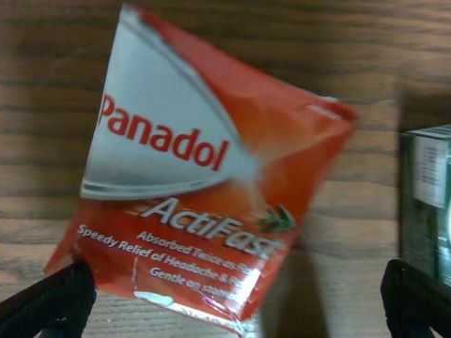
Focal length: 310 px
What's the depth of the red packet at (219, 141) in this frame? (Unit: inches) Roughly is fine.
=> Depth: 3 inches.
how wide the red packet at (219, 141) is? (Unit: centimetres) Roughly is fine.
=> That'd be about 7 centimetres.
